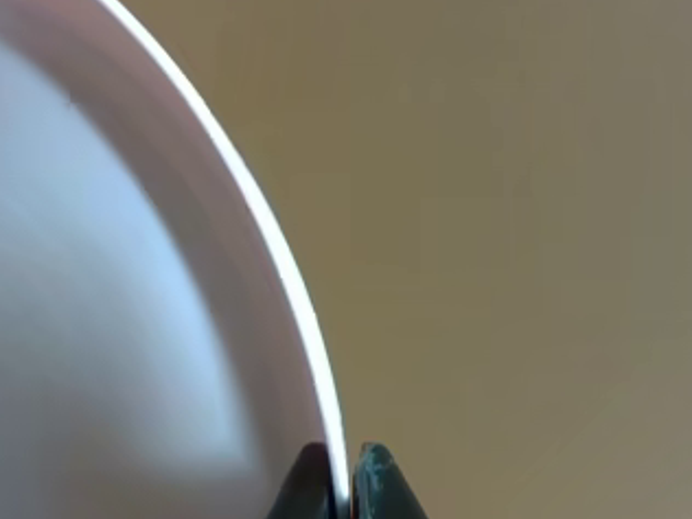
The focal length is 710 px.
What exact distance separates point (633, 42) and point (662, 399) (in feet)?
0.950

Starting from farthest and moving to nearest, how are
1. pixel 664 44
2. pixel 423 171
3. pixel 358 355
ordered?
pixel 358 355, pixel 423 171, pixel 664 44

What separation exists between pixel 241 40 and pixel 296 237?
0.529 feet

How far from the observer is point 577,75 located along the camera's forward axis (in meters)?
0.476

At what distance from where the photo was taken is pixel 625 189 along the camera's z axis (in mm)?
506

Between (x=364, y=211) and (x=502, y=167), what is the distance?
0.363 feet

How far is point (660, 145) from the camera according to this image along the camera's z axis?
48.7cm

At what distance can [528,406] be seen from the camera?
1.993 feet

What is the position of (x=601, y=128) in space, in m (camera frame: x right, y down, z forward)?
(0.178, -0.092, 0.489)

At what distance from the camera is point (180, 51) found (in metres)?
0.525

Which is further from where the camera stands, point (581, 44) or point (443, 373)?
point (443, 373)

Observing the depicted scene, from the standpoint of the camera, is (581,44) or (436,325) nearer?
(581,44)

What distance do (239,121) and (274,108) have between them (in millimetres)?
31

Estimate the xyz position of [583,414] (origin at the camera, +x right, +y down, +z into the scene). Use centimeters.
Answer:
(19.8, 12.9, 60.1)

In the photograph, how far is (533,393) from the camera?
0.600 meters

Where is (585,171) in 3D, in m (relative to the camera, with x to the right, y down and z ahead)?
(0.172, -0.063, 0.506)

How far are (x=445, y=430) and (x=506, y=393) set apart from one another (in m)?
0.068

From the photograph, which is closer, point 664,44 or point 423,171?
point 664,44

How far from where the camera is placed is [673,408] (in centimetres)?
58.0

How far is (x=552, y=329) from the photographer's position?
0.569 meters

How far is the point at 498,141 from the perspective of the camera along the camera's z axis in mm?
508

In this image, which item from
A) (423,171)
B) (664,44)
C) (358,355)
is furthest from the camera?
(358,355)
